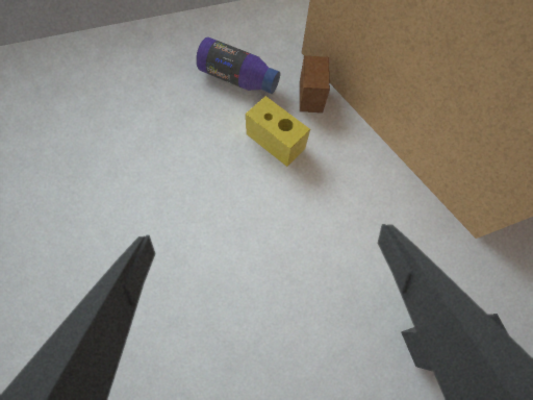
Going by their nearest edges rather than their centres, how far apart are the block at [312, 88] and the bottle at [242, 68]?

0.028 m

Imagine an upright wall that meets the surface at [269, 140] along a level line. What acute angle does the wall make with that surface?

1 degree

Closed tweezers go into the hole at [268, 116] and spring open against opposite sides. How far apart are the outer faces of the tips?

0.011 m

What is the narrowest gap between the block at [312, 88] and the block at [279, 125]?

0.039 m

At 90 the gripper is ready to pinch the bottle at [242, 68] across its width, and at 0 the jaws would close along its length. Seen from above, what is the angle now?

29 degrees

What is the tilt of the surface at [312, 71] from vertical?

90 degrees

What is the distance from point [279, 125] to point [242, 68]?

0.094 m

